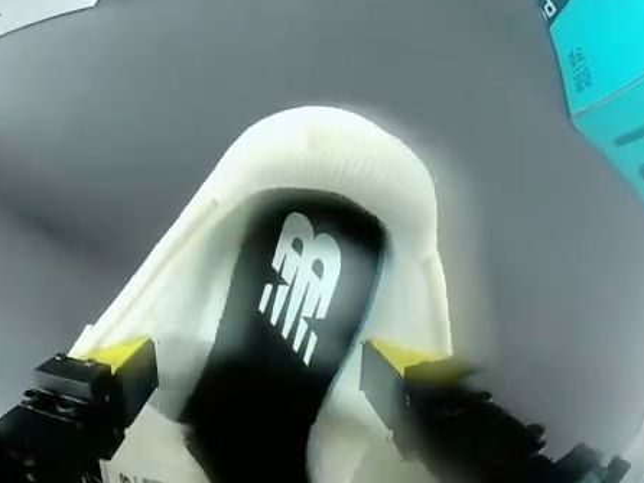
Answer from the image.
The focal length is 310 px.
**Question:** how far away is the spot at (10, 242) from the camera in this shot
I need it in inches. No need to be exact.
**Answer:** 6 inches

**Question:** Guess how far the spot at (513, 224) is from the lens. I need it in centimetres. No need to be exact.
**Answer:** 18 centimetres

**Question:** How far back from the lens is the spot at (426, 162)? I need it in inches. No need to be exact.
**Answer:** 7 inches

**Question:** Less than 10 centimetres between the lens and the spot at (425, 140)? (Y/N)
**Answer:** N

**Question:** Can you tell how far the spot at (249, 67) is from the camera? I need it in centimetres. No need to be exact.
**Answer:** 17 centimetres

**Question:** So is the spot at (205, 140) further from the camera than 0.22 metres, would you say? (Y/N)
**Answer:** N

